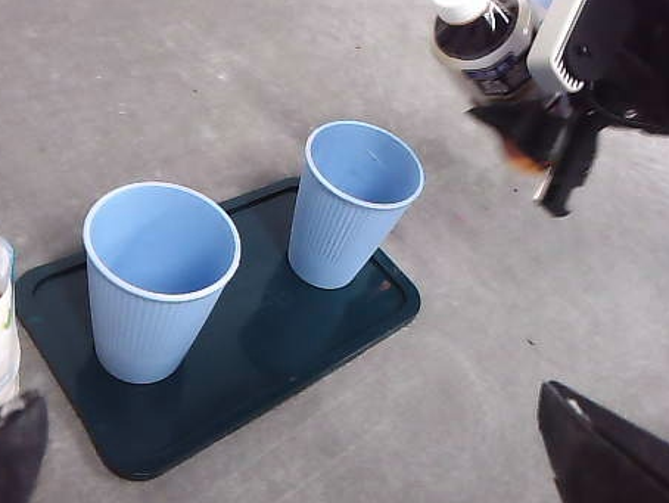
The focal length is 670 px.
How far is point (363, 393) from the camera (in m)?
0.463
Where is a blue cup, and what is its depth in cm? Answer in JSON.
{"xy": [161, 244], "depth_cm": 40.7}
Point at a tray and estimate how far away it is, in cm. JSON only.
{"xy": [276, 332], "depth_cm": 47.1}
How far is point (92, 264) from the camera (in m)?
0.339
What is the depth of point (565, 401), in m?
0.111
